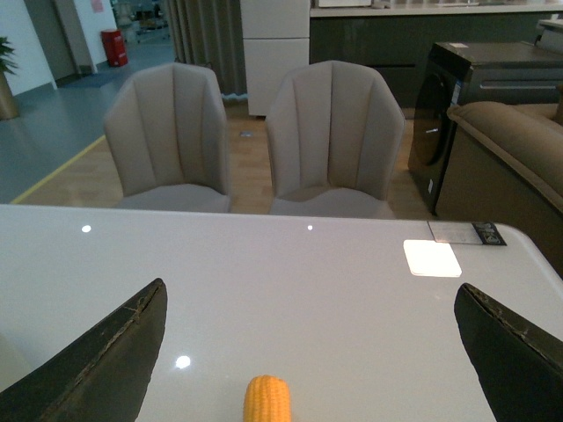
Which one's nearer, point x=52, y=385 or point x=191, y=334?
Point x=52, y=385
From where this photo was taken, how far away is point x=146, y=346?
0.086m
How far away does point x=463, y=328 sit from the point where this was shot?
0.098m
how far away is point x=88, y=364 from the camera in this shot
0.067m
